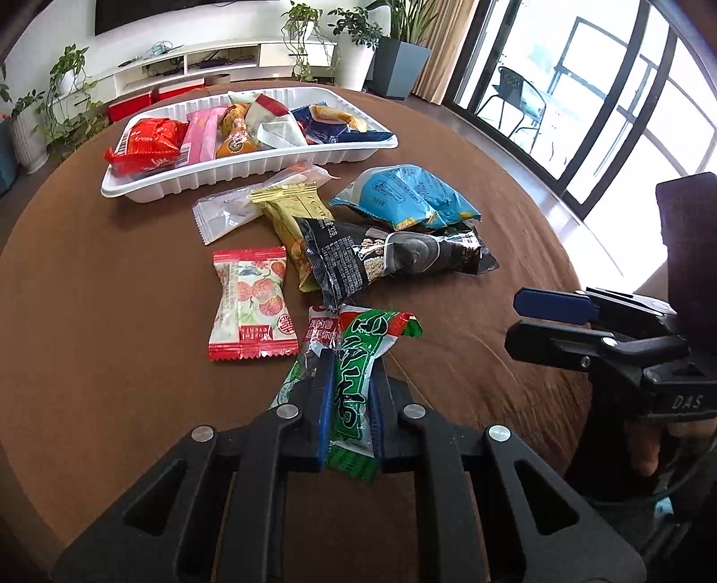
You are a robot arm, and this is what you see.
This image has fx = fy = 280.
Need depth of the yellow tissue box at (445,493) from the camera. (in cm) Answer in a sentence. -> I can't tell, because I don't see any yellow tissue box.
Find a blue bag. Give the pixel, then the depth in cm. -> (412,202), 17.9 cm
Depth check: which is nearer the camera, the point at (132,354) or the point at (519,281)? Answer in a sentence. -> Measured from the camera, the closer of the point at (132,354) and the point at (519,281) is the point at (132,354).
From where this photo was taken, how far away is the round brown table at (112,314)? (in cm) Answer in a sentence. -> The range from the camera to the round brown table at (112,314) is 13.8 cm.
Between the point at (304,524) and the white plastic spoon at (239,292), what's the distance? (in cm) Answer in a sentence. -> This image doesn't seem to have a white plastic spoon in it.
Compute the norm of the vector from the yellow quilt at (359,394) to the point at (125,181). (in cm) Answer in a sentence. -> I don't see the yellow quilt anywhere in the frame.
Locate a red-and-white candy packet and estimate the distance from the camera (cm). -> (251,305), 15.8 cm
